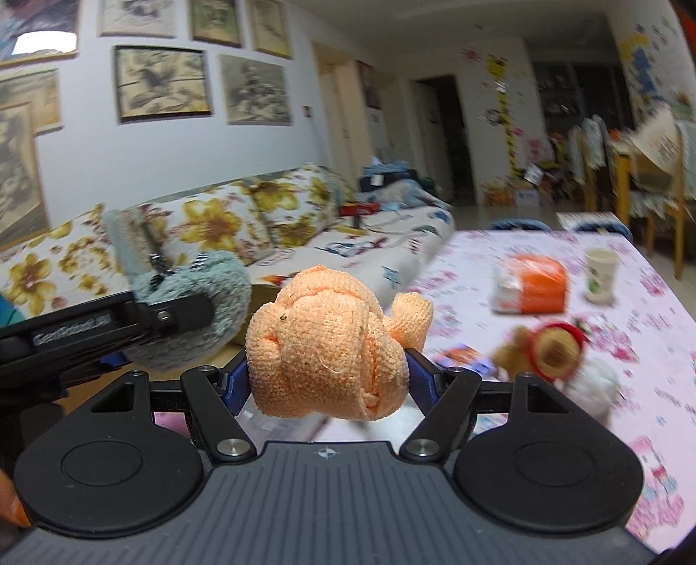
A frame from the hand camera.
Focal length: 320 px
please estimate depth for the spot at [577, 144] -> 162.8 centimeters
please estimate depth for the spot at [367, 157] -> 272.9 centimeters
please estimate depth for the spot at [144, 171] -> 102.9 centimeters
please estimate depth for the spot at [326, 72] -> 251.4 centimeters
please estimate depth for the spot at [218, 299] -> 15.2 centimeters
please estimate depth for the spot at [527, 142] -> 292.2 centimeters
